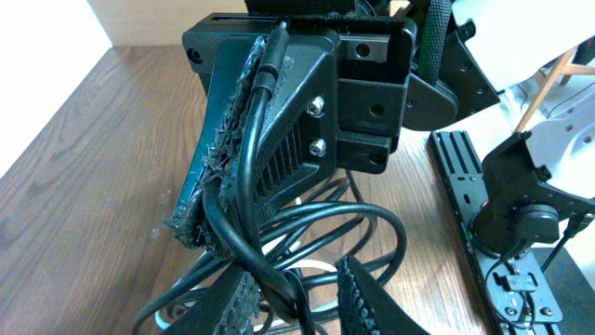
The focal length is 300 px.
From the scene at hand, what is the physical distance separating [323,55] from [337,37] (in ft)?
0.056

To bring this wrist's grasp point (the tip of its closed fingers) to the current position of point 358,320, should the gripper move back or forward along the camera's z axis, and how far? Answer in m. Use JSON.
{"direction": "back", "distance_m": 0.019}

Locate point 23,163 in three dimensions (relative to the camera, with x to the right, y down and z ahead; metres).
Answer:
(-0.493, -0.008, 0.533)

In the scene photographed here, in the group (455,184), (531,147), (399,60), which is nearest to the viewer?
(399,60)

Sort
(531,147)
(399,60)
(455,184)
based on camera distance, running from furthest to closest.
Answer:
1. (455,184)
2. (531,147)
3. (399,60)

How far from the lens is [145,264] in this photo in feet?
1.324

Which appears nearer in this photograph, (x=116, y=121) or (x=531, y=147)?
(x=531, y=147)

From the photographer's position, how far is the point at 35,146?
0.558 meters

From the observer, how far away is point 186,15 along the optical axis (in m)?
0.737

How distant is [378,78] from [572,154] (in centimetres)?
23.1

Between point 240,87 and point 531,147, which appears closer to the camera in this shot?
point 240,87

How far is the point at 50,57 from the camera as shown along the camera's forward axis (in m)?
0.621

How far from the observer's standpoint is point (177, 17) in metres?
0.741

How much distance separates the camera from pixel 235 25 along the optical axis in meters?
0.135

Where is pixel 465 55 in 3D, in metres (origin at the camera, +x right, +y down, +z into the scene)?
(0.098, -0.066, 0.177)

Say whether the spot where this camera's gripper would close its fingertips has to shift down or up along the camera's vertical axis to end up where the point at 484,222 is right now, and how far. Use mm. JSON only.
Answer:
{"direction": "down", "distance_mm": 32}

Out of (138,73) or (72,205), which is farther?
(138,73)

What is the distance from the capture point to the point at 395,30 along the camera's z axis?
0.381ft

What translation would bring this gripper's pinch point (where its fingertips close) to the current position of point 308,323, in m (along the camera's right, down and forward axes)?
(0.004, 0.020, 0.008)

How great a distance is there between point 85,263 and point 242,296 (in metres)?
0.436

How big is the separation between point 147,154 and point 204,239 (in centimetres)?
50.5

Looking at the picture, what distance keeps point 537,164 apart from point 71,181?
0.641 m

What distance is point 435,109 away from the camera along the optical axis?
0.190 m

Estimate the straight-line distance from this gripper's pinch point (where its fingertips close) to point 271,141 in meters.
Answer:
0.043

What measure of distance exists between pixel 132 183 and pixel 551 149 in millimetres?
549

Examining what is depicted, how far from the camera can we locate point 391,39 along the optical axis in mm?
117

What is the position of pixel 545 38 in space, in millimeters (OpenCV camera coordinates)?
(136, -71, 165)
